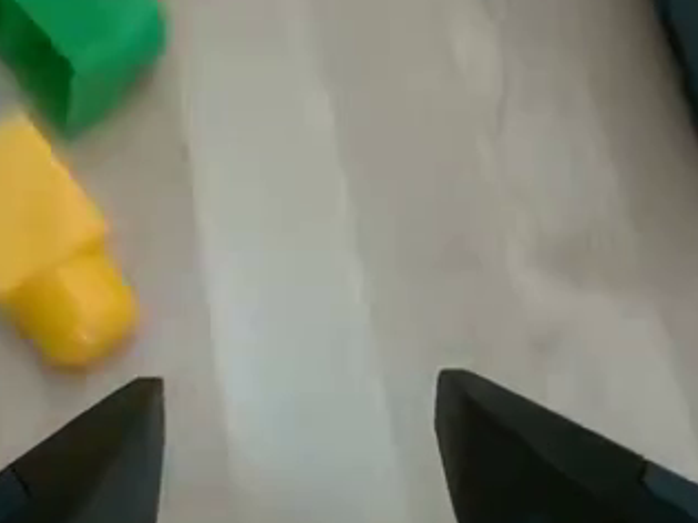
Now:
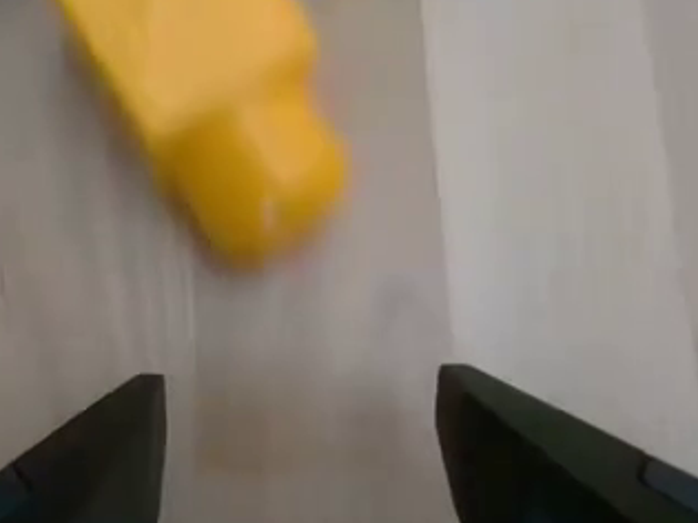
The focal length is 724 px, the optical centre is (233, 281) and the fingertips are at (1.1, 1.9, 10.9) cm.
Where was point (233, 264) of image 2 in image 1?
[65, 378]
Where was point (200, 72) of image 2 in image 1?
[30, 251]
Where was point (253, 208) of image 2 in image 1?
[72, 340]
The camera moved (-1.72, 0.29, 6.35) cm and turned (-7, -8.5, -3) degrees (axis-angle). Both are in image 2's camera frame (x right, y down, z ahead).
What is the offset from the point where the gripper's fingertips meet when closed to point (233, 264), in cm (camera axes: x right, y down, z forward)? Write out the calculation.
Match in image 1: (65, 378)
Lens distortion: small
With the camera's turn undone = (65, 378) rotated by (7, 8.5, 3) degrees = (174, 282)
Shift in x = 174 - 233 = -59 px
Pixels from centre = 174 - 233 = -59 px
Depth = (focal length * move right - pixels from centre * move ahead) / shift = (724 * (-1.72) - (-59) * 6.35) / (-59) = (-1245.28 - (-374.65)) / (-59) = -870.63 / (-59) = 14.8 cm
Right of the camera = (x - centre x) * depth / focal length = (233 - 233) * 14.8 / 724 = 0.0 cm
Down from the camera = (y - centre y) * depth / focal length = (264 - 281) * 14.8 / 724 = -0.3 cm
Offset = (right, down, depth) - fingertips = (0.0, -0.3, 14.8) - (1.1, 1.9, 10.9) = (-1.1, -2.2, 3.9) cm
Between the fingers? no
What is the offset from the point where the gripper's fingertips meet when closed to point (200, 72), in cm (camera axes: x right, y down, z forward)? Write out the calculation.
Match in image 1: (30, 251)
Lens distortion: small
With the camera's turn undone = (30, 251) rotated by (7, 8.5, 3) degrees = (144, 156)
Shift in y = 156 - 72 = 84 px
Pixels from centre = 156 - 281 = -125 px
Depth = (focal length * move down - pixels from centre * move ahead) / shift = (724 * 0.29 - (-125) * 6.35) / 84 = (209.96 - (-793.75)) / 84 = 1003.71 / 84 = 11.9 cm
Right of the camera = (x - centre x) * depth / focal length = (200 - 233) * 11.9 / 724 = -0.5 cm
Down from the camera = (y - centre y) * depth / focal length = (72 - 281) * 11.9 / 724 = -3.4 cm
Offset = (right, down, depth) - fingertips = (-0.5, -3.4, 11.9) - (1.1, 1.9, 10.9) = (-1.6, -5.3, 1.0) cm
Between the fingers? no
